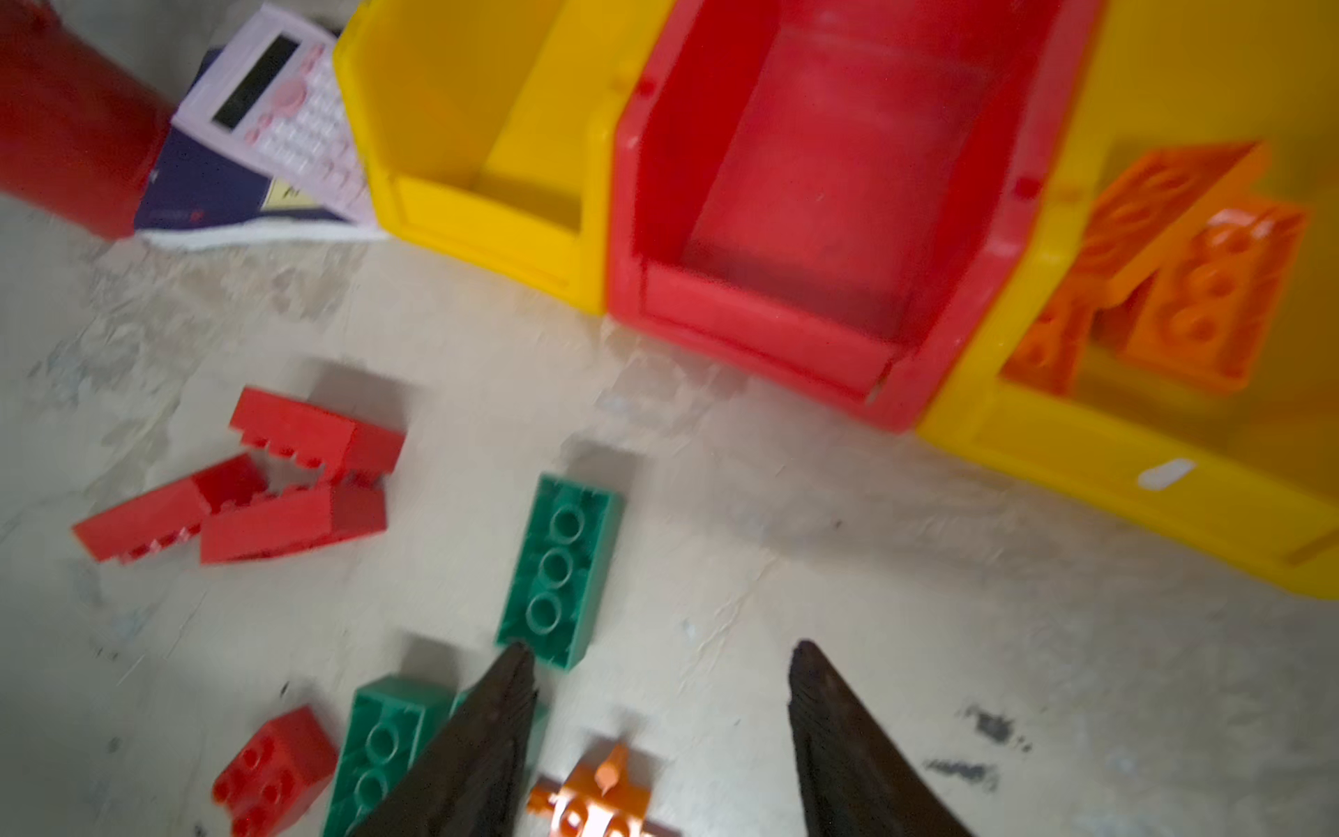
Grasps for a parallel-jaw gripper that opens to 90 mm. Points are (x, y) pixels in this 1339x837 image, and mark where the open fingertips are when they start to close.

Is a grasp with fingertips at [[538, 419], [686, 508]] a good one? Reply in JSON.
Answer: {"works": false, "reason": "slips"}

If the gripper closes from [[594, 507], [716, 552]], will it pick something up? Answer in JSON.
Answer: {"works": false, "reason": "finger_hits_object"}

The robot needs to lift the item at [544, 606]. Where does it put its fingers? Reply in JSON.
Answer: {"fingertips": [[514, 545], [631, 583]]}

